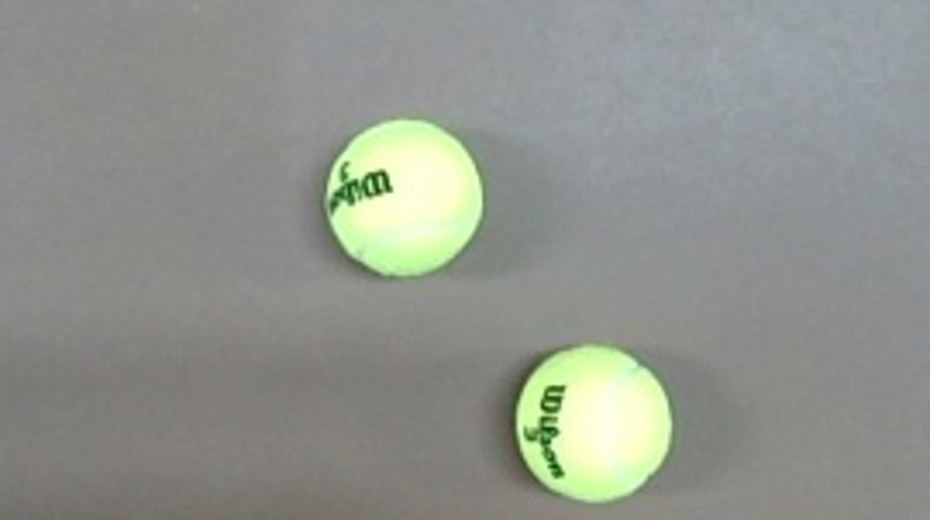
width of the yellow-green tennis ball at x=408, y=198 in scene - 6.5cm
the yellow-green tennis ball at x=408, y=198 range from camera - 55.9cm
